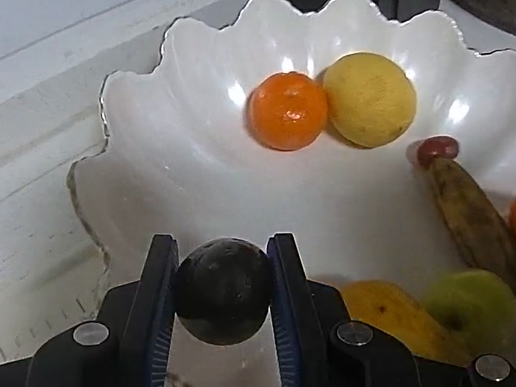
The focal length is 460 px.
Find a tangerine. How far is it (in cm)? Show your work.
Pixel: (288, 112)
Opposite edges: (244, 111), (328, 111)
Span in the image = 328 - 244 = 84 px
Physical span ≈ 4.9 cm
Distance from the camera = focal length × physical span / span in the image = 460 × 4.9 / 84 = 26.8 cm
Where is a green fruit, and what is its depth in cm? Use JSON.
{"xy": [473, 300], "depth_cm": 15.8}
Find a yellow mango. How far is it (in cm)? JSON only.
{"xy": [391, 315], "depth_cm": 15.5}
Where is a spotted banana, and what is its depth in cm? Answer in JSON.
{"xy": [473, 222], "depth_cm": 21.1}
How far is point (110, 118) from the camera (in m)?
0.22
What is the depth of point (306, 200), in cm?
25.6
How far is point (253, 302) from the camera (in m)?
0.11
